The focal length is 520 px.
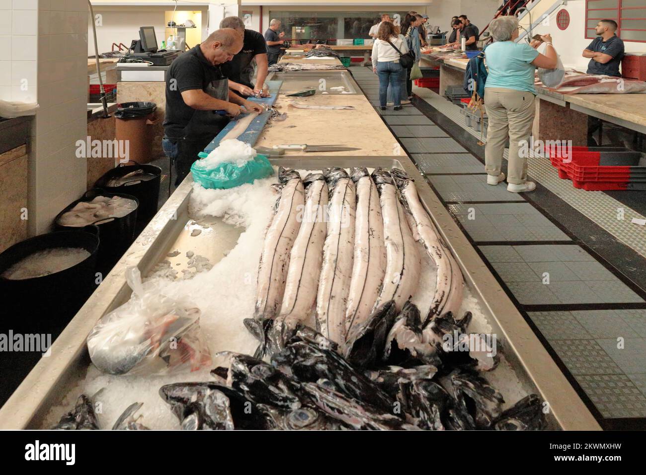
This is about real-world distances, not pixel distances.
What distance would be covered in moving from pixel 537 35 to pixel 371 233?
5.79 meters

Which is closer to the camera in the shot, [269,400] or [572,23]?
[269,400]

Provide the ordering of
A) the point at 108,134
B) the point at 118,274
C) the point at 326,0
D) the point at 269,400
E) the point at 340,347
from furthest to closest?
the point at 326,0, the point at 108,134, the point at 118,274, the point at 340,347, the point at 269,400

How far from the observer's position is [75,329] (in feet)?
4.91

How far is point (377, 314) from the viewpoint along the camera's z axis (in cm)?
157

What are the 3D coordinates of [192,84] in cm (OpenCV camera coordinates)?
(-100, -117, 400)

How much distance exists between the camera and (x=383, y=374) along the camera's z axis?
1.36 meters

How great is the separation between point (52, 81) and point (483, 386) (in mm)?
3374

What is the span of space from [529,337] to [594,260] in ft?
8.44

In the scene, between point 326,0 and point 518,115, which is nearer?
point 518,115

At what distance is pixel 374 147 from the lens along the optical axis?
3.53 metres

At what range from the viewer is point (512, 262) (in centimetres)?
374

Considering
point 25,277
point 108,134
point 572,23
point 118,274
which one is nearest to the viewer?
point 118,274

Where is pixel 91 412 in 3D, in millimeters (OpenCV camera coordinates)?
(-553, 418, 1253)

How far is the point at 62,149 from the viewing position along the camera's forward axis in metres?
3.68

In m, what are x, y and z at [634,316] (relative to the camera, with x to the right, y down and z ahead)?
(1.78, 0.45, 2.99)

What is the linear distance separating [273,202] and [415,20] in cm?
964

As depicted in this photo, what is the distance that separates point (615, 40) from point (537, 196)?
10.2 ft

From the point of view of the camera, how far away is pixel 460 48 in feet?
38.8

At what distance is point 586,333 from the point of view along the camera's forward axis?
2.85 meters

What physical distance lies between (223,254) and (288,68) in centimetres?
727

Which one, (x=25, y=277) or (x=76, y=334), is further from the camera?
(x=25, y=277)

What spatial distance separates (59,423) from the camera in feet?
3.99
